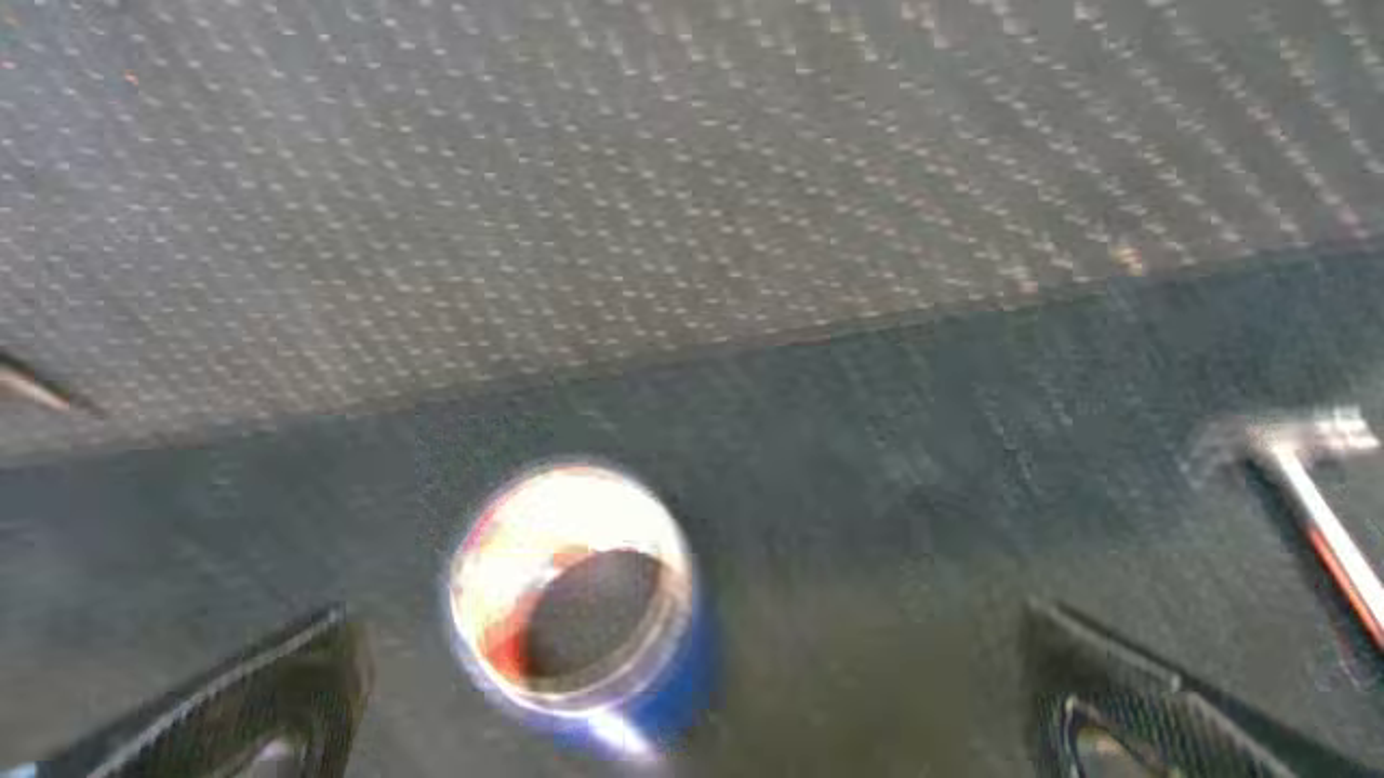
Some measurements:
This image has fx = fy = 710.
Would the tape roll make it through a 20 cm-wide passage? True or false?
True
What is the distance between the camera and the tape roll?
30.6 cm
